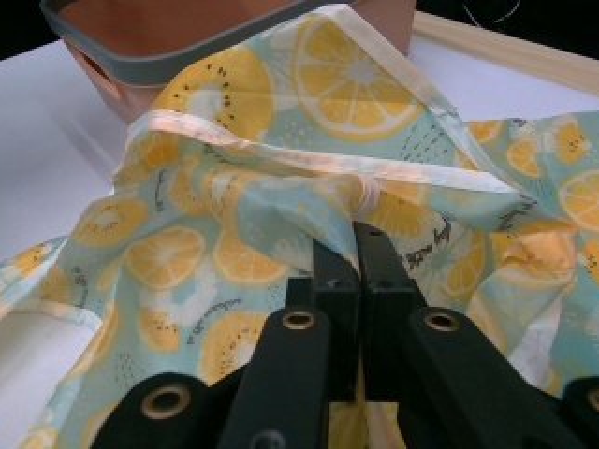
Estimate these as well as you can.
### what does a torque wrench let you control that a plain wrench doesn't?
How tightly the fastener is turned

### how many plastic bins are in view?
One

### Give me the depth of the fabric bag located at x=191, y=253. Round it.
22 centimetres

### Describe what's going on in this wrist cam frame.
A black gripper has its jaws closed on a thin, light teal fabric item printed with yellow fruit. The fabric is crumpled over a white surface. Behind it is a brownish-orange bin with a grey rim, and the far background is dark.

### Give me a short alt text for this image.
Black robot gripper pinching a crumpled citrus-patterned cloth in front of a terracotta-coloured bin.

